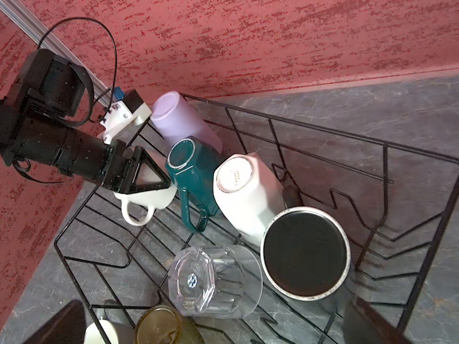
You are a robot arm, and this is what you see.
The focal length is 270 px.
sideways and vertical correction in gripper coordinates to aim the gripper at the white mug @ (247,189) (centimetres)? The alignment correction needed for the white mug @ (247,189) in the gripper frame is 4.3 cm to the right and 6.4 cm down.
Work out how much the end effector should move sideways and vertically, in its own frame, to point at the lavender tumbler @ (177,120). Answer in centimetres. It's 4.8 cm to the left and 4.3 cm down.
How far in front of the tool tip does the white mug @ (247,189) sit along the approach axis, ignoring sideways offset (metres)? I'd say 0.182 m.
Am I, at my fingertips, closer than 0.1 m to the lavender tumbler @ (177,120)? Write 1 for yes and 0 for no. 0
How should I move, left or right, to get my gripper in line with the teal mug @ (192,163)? Left.
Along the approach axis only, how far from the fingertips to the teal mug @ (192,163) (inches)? Roughly 10.0 in.
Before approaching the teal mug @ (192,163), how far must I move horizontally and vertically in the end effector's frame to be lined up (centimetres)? To line the gripper up with the teal mug @ (192,163) in its own frame, it should move 2.0 cm to the left and 7.1 cm down.
